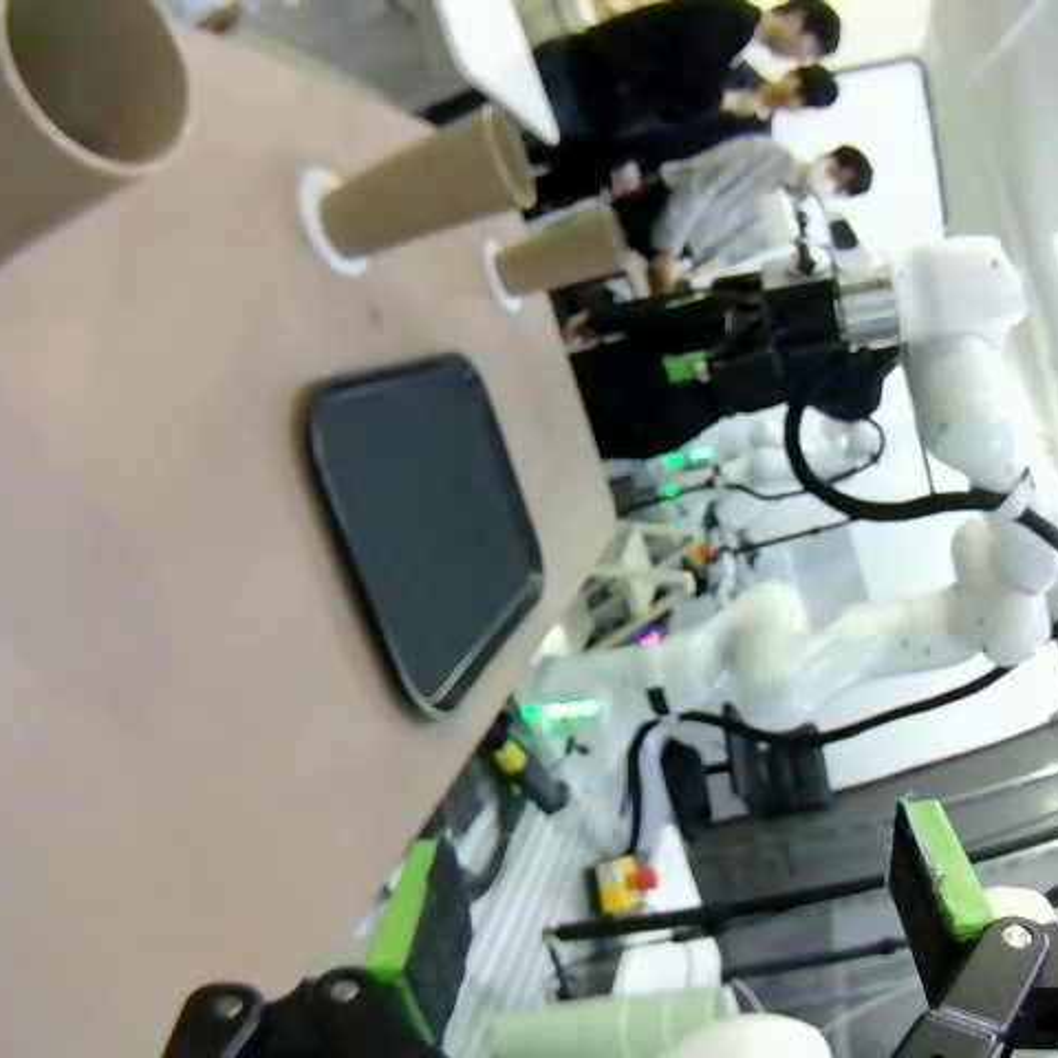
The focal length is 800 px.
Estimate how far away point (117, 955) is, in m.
0.264
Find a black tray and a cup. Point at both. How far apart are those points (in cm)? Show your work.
Black tray: pixel (415, 474), depth ≈ 64.4 cm
Cup: pixel (463, 175), depth ≈ 55.1 cm
Gap in the image plane ≈ 22.6 cm
Depth gap = 64.4 - 55.1 = 9.3 cm
Straight-line distance = √(gap in the image plane² + depth gap²) = √(22.6² + 9.3²) = 24.4 cm
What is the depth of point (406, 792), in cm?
51.9
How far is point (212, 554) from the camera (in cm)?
39.9
